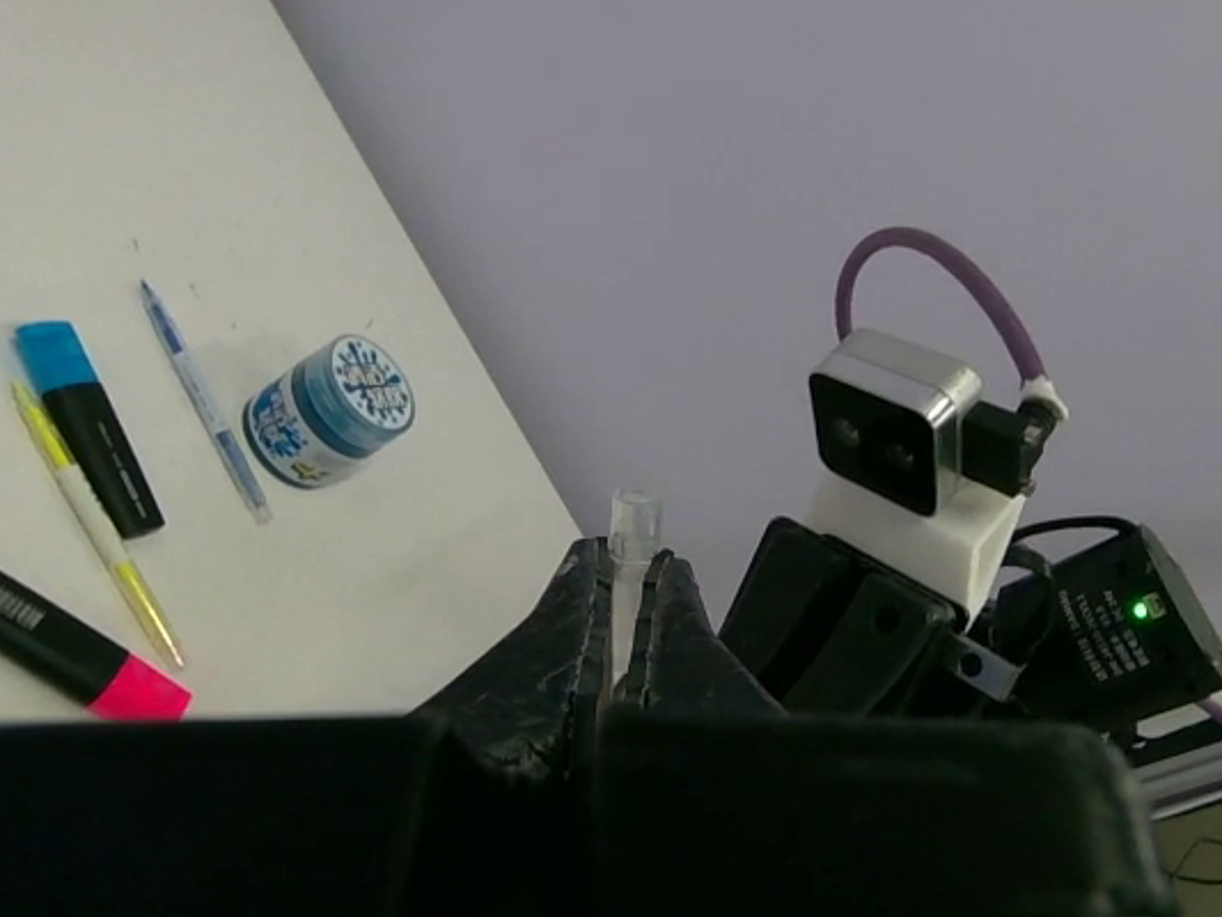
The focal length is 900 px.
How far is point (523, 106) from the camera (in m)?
0.755
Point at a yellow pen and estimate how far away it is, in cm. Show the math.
Pixel: (65, 473)
Edge pixels: (14, 384), (178, 665)
Size in pixels = √((178 − 14)² + (665 − 384)²) = 325 px
Actual size ≈ 14.3 cm
Depth = focal length × actual size ÷ size in pixels = 900 × 14.3 ÷ 325 = 39.6 cm
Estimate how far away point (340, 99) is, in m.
0.795
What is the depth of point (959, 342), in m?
0.708
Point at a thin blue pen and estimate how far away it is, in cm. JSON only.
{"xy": [168, 331], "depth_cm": 48.1}
